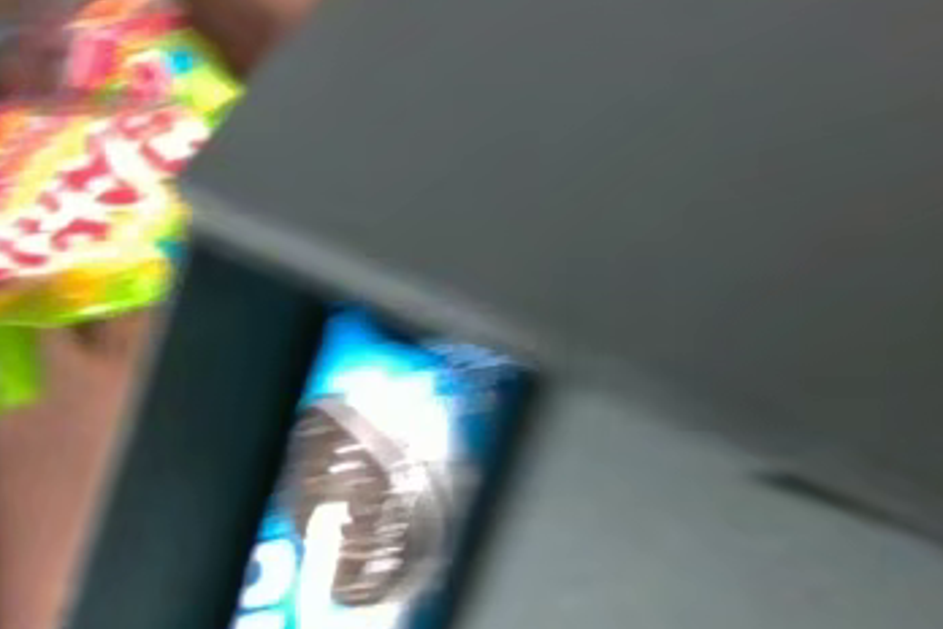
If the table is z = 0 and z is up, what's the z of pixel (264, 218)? 75 millimetres.
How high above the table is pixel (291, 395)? 33 millimetres.
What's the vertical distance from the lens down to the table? 207 millimetres.
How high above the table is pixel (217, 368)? 58 millimetres.
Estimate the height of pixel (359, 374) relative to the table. 39 millimetres.
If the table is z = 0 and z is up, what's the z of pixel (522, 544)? 0 millimetres.
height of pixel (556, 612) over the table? 0 millimetres.
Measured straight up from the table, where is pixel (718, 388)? 73 millimetres.
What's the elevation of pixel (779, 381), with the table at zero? 70 millimetres.
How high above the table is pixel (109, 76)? 25 millimetres.
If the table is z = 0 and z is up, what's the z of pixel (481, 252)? 70 millimetres.
